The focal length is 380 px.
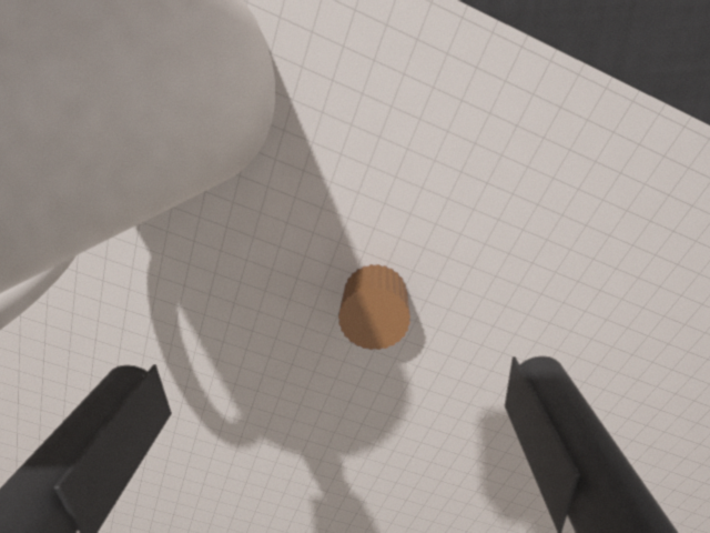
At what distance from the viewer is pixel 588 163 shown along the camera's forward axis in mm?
120

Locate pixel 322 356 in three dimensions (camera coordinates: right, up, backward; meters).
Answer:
(-0.013, -0.038, -0.159)

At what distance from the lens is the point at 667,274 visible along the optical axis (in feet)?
0.437

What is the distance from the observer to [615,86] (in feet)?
0.364

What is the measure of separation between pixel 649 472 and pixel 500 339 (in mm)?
110

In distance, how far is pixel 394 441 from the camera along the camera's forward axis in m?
0.175

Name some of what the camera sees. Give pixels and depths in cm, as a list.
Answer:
- cap [374,308]: 12.6 cm
- mug [60,142]: 4.4 cm

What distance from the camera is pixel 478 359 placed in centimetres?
15.4

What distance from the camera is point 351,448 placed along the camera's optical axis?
179mm

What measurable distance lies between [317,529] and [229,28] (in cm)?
22.6

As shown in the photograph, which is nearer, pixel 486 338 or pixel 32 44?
pixel 32 44

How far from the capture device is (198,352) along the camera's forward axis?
0.162 m

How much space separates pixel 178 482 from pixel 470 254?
18.2 centimetres

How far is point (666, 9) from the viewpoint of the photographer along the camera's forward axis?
103 mm

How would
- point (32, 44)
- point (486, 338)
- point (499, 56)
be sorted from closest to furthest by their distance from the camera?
1. point (32, 44)
2. point (499, 56)
3. point (486, 338)

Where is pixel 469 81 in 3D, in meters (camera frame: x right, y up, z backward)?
(0.035, 0.056, -0.114)

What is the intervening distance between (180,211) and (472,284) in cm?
10.9
